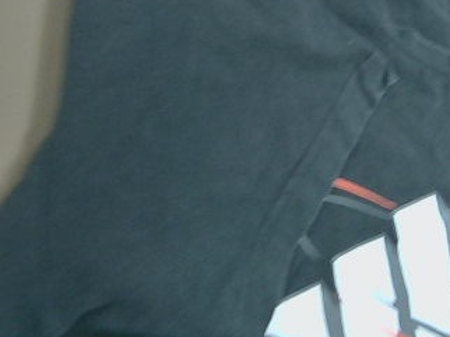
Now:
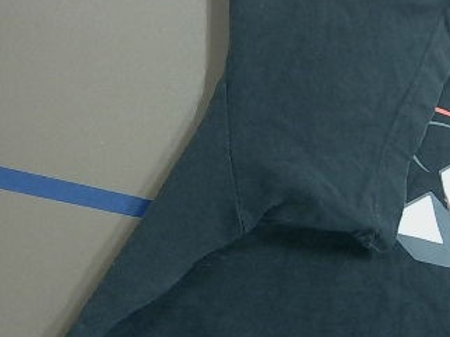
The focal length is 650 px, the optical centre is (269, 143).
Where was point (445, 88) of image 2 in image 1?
[350, 157]
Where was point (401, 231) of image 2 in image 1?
[272, 333]
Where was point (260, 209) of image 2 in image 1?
[75, 310]
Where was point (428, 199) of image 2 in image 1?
[315, 290]
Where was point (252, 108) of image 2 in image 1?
[82, 178]
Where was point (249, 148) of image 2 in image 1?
[71, 231]
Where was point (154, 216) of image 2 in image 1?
out of view
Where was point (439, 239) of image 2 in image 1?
out of view
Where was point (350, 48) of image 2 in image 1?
[231, 104]
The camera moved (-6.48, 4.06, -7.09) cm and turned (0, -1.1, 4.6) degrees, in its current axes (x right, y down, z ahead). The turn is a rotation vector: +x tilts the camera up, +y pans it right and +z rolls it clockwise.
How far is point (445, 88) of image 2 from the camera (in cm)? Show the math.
Match in image 1: (350, 157)
Lens distortion: small
Without the rotation = (350, 157) rotated by (0, 1.1, -4.6) degrees = (364, 150)
Shift in x = 364 - 445 = -81 px
Pixels from centre = 364 - 269 = 95 px
Depth = (focal length * move right - pixels from centre * move ahead) / shift = (650 * (-6.48) - 95 * (-7.09)) / (-81) = (-4212 - (-673.55)) / (-81) = -3538.45 / (-81) = 43.7 cm
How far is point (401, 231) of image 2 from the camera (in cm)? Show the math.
Match in image 1: (272, 333)
Lens distortion: small
Without the rotation = (272, 333) rotated by (0, 1.1, -4.6) degrees = (300, 332)
Shift in x = 300 - 401 = -101 px
Pixels from centre = 300 - 269 = 31 px
Depth = (focal length * move right - pixels from centre * move ahead) / shift = (650 * (-6.48) - 31 * (-7.09)) / (-101) = (-4212 - (-219.79)) / (-101) = -3992.21 / (-101) = 39.5 cm
